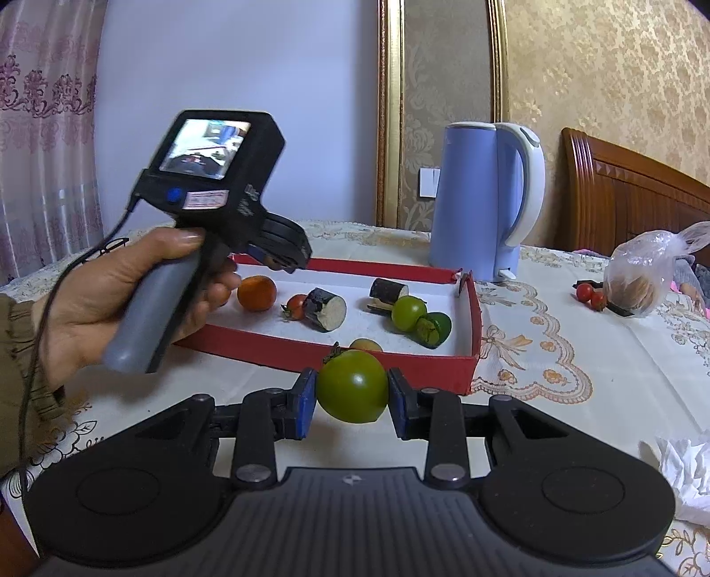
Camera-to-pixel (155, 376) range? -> 248 mm
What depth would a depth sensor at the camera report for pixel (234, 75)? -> 947 mm
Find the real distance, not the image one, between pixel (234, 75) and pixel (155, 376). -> 1137 mm
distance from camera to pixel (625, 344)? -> 286 mm
